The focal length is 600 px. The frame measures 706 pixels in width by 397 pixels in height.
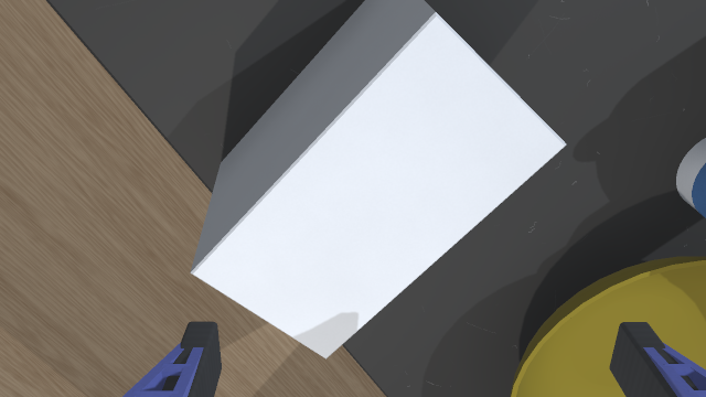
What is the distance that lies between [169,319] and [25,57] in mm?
610

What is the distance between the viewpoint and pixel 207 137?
29.4 cm

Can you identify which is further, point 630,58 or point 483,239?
point 483,239

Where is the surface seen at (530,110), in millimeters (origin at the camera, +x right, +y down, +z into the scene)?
(58, -29, 196)

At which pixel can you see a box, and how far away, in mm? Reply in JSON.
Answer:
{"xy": [365, 174], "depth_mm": 202}

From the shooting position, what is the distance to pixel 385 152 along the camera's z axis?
19.9 cm

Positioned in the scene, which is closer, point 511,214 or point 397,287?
point 397,287

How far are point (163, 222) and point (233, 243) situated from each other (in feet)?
3.486

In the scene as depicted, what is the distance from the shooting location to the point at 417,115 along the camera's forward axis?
0.635 feet

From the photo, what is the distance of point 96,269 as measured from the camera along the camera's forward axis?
1.257 meters

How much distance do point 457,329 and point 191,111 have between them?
0.201 metres

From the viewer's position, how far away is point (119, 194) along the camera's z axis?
46.45 inches

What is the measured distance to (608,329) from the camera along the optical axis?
36.8 cm

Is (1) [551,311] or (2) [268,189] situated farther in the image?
(1) [551,311]

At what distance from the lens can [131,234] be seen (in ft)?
4.015

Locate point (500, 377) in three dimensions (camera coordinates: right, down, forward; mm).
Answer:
(95, 115, 386)

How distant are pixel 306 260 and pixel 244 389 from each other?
1331 mm

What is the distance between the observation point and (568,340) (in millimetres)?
370

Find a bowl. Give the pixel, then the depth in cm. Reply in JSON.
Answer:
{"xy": [597, 326], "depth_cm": 36.7}
